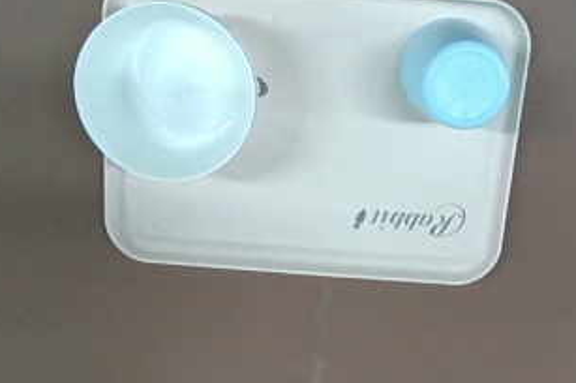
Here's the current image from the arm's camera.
The light blue cup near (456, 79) gets reached by a sideways scan starting at the image centre if the scan goes which way, left or right? Right.
Is the light blue cup closest to the right or left edge of the photo? Right.
